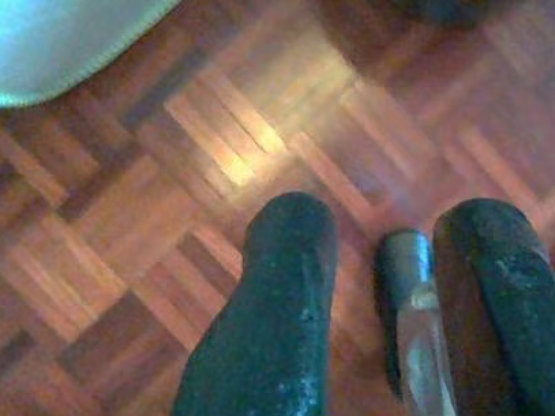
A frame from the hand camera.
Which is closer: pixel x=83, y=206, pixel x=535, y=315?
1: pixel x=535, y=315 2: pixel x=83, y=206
1
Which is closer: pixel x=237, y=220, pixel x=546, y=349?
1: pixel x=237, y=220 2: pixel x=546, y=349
2
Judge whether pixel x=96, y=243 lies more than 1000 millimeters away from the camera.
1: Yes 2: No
2
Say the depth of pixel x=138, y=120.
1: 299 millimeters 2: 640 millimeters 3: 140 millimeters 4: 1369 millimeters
2
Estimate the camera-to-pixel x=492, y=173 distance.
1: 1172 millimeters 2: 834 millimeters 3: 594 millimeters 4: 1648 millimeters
3
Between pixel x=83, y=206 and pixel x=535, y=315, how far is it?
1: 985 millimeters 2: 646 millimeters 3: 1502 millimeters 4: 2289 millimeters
2
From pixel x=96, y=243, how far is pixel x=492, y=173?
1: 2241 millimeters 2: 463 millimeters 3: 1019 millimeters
2
